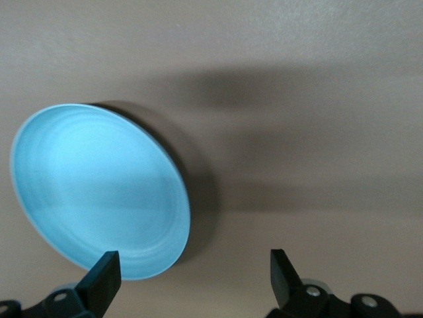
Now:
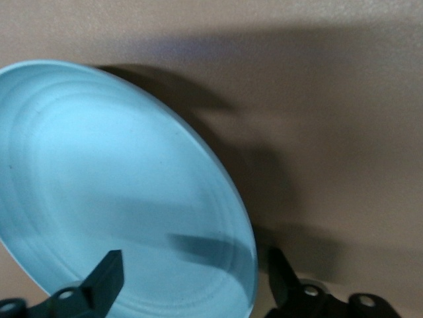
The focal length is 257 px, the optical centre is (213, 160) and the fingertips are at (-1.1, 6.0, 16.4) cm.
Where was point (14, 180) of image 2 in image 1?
[37, 180]
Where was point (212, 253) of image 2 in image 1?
[170, 206]
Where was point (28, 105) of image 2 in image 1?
[49, 130]
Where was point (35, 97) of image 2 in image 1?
[54, 124]
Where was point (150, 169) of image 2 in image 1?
[127, 160]
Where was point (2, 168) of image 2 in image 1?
[30, 173]
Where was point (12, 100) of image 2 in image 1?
[40, 128]
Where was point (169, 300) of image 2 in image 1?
[149, 246]
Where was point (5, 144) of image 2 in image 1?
[33, 157]
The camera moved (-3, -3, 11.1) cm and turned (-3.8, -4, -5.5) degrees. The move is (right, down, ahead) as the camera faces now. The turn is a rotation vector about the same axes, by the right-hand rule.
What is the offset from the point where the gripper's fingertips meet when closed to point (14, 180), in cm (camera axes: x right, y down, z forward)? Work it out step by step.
Same point in image 1: (37, 180)
Lens distortion: small
Corrected for the turn = (37, 180) rotated by (3.8, 4, 5.5) degrees = (62, 147)
Shift in x = 62 − 14 = 48 px
Pixels from centre = 62 − 213 = -151 px
Depth = (focal length × move right − pixels from centre × move ahead) ÷ shift = (257 × (-3) − (-151) × 11.1) ÷ 48 = (-771 − (-1676.1)) ÷ 48 = 905.1 ÷ 48 = 18.9 cm
Right of the camera ≈ -14.8 cm
Down from the camera ≈ 1.5 cm
From the fingertips = (right, down, depth) − fingertips = (-14.8, 1.5, 18.9) − (-1.1, 6.0, 16.4) = (-13.7, -4.5, 2.5) cm
If I closed now, would that point be between the fingertips? no
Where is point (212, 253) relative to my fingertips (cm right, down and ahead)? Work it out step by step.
Same point in image 1: (170, 206)
Lens distortion: small
Corrected for the turn = (170, 206) rotated by (3.8, 4, 5.5) degrees = (185, 185)
Shift in y = 185 − 253 = -68 px
Pixels from centre = 185 − 160 = 25 px
Depth = (focal length × move down − pixels from centre × move ahead) ÷ shift = (257 × (-3) − 25 × 11.1) ÷ (-68) = (-771 − 277.5) ÷ (-68) = -1048.5 ÷ (-68) = 15.4 cm
Right of the camera = (x − centre x) × depth ÷ focal length = (212 − 213) × 15.4 ÷ 257 = -0.1 cm
Down from the camera = (y − centre y) × depth ÷ focal length = (253 − 160) × 15.4 ÷ 257 = 5.6 cm
From the fingertips = (right, down, depth) − fingertips = (-0.1, 5.6, 15.4) − (-1.1, 6.0, 16.4) = (1.0, -0.4, -1.0) cm
If I closed now, would that point be between the fingertips? yes
